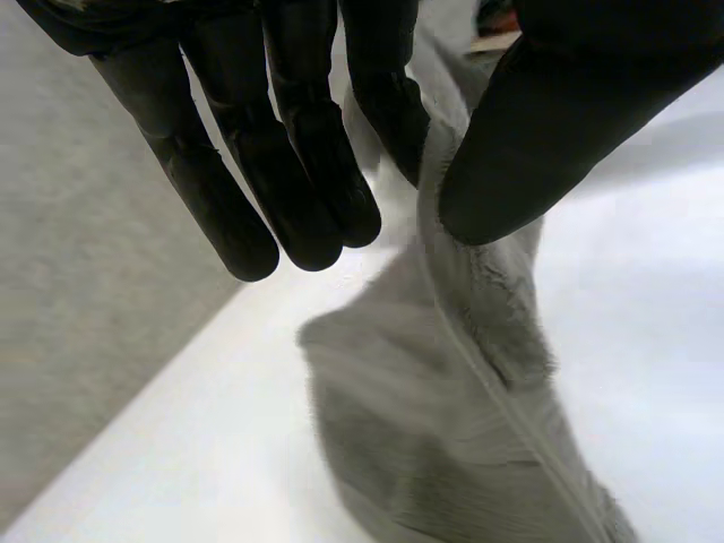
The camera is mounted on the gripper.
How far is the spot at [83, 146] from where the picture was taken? Roughly 597 millimetres.
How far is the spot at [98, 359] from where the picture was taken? Roughly 626 millimetres.
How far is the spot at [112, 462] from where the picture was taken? Roughly 559 millimetres.
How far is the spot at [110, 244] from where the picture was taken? Roughly 624 millimetres.
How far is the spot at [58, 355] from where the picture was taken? Roughly 598 millimetres.
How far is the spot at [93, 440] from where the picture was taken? Roughly 626 millimetres.
